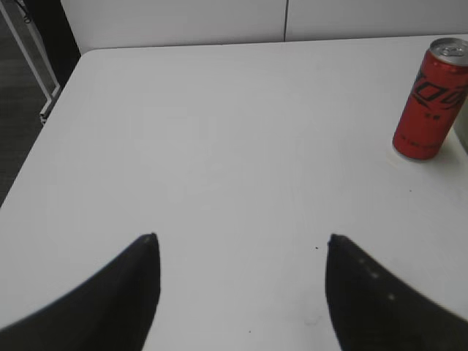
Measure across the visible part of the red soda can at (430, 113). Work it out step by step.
Physical size ~ 13.9 cm
Edges: (413, 159), (460, 39)
Size in pixels = sqrt((460 - 413)**2 + (159 - 39)**2) = 129 px
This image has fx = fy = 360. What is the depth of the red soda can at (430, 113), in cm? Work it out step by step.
Depth = focal length * physical size / size in pixels = 360 * 13.9 / 129 = 38.8 cm
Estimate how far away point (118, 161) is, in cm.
46.8
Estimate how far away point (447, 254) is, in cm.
35.9
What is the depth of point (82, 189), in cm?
44.1
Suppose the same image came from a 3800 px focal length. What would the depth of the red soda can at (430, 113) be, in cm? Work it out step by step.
Depth = focal length * physical size / size in pixels = 3800 * 13.9 / 129 = 409.5 cm
